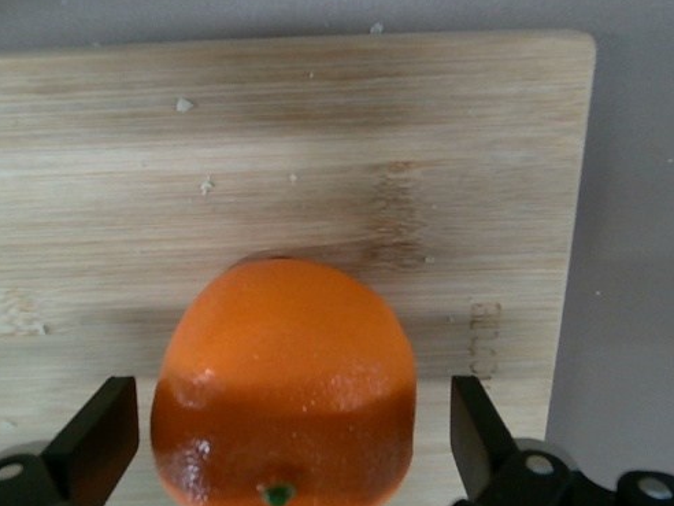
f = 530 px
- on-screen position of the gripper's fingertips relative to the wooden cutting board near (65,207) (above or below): below
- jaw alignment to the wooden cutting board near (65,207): 70 mm to the left and 56 mm up
